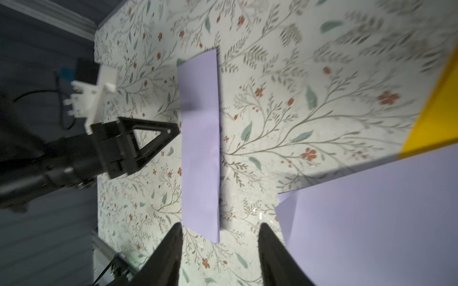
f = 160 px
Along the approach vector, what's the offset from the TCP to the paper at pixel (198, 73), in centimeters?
26.8
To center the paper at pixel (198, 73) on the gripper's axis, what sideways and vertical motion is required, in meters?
left: 0.049, up: 0.058
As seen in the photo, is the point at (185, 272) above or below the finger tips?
below
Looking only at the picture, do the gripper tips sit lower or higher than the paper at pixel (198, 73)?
lower
